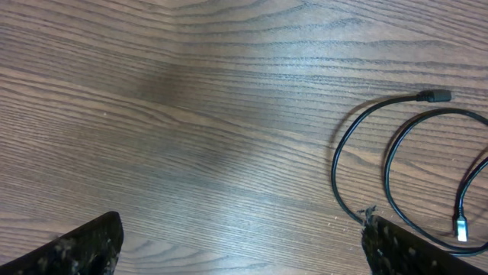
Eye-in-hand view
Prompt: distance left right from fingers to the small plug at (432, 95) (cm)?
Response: right by 18.8 cm

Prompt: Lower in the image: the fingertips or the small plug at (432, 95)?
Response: the fingertips

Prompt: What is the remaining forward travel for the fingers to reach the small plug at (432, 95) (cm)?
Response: 16.9 cm

